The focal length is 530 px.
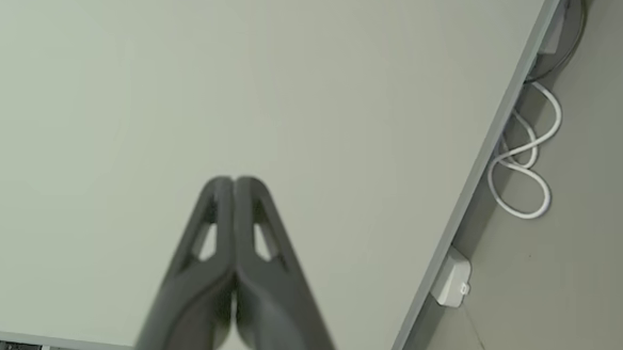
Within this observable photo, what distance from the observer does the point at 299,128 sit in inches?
29.83

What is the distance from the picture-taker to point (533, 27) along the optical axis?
732 mm

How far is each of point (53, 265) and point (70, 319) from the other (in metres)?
0.13

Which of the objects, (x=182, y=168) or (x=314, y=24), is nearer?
(x=314, y=24)

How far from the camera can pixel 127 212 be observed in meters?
0.79

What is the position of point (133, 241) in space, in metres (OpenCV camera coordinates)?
(-0.290, 0.109, 0.818)

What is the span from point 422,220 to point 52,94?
1.963 feet

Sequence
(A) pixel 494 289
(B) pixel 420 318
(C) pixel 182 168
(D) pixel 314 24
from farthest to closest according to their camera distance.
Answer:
(B) pixel 420 318 > (A) pixel 494 289 > (C) pixel 182 168 > (D) pixel 314 24

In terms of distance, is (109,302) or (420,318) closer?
(109,302)

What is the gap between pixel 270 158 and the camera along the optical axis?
77.5 cm

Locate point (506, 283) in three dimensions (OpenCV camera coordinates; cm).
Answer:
(29.5, 16.6, 84.7)

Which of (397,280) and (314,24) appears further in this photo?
(397,280)

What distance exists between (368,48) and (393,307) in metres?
0.49

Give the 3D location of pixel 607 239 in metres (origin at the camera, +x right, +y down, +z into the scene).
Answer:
(0.351, 0.077, 0.670)

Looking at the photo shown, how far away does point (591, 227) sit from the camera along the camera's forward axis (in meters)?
0.70

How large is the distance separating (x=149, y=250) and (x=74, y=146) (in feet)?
0.71

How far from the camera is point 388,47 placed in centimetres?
71.5

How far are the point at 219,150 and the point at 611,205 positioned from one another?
0.51 m

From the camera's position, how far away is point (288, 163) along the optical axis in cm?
78.5

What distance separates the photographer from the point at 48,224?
30.66 inches

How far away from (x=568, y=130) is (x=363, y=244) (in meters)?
0.34

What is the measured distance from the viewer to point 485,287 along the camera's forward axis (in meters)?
0.89

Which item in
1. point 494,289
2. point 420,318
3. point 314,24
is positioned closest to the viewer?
point 314,24
